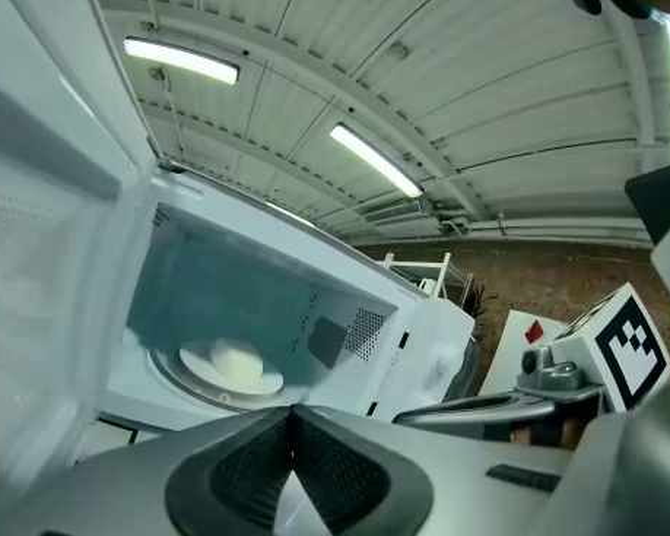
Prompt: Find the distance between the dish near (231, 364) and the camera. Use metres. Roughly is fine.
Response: around 0.2 m

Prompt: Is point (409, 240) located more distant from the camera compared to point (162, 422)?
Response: yep

